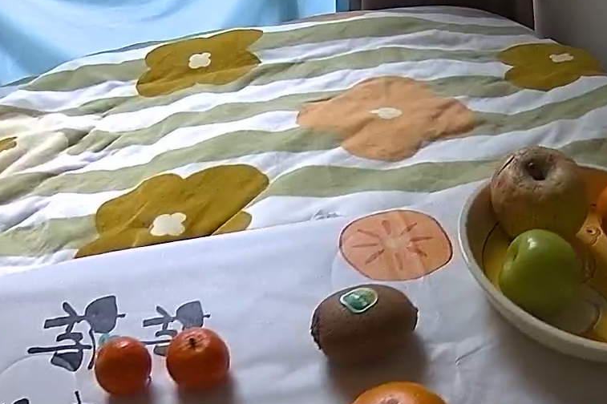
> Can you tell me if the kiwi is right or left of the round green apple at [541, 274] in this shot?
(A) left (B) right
A
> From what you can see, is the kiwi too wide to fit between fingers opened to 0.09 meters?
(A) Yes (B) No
B
